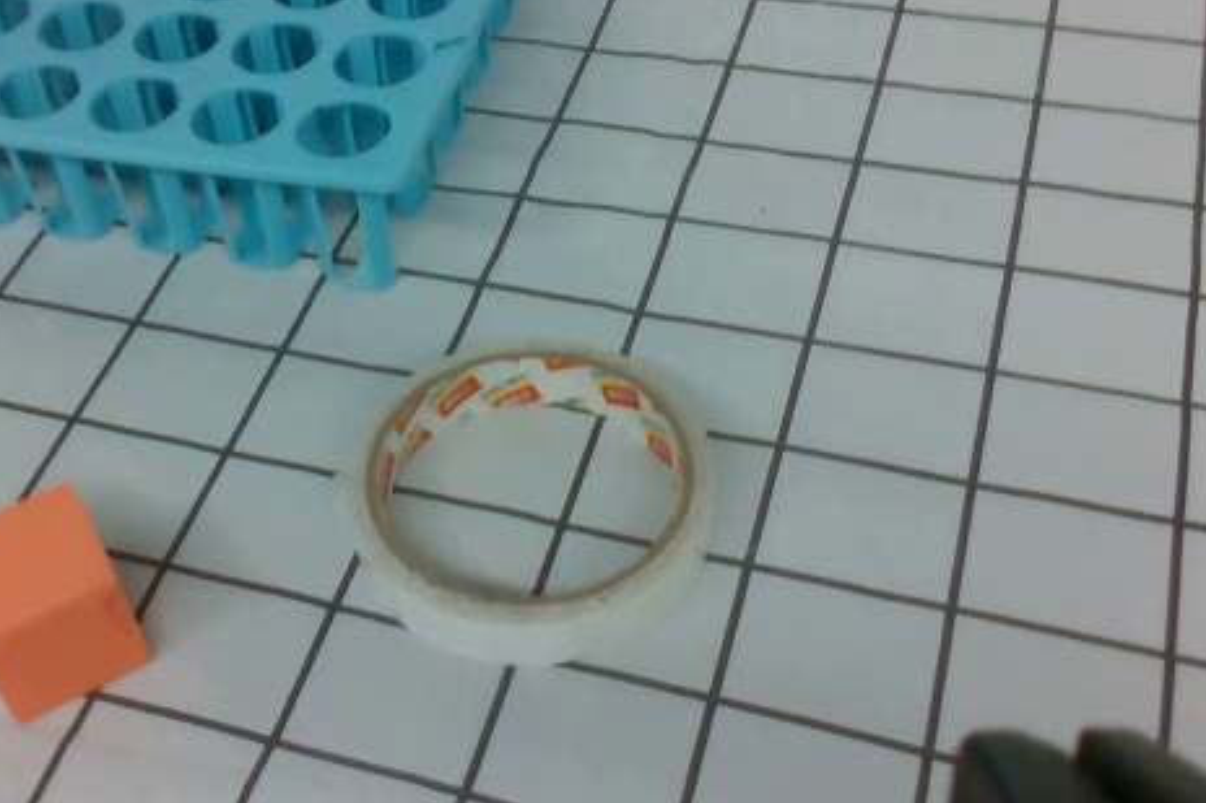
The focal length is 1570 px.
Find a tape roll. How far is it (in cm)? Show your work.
Position in the image: (492, 624)
Endpoints: (349, 506), (713, 506)
Size in pixels = 713 - 349 = 364 px
Actual size ≈ 9.2 cm
Depth = focal length × actual size / size in pixels = 1570 × 9.2 / 364 = 39.7 cm
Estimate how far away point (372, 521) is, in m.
0.40
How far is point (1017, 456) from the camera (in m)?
0.41
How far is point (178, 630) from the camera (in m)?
0.40
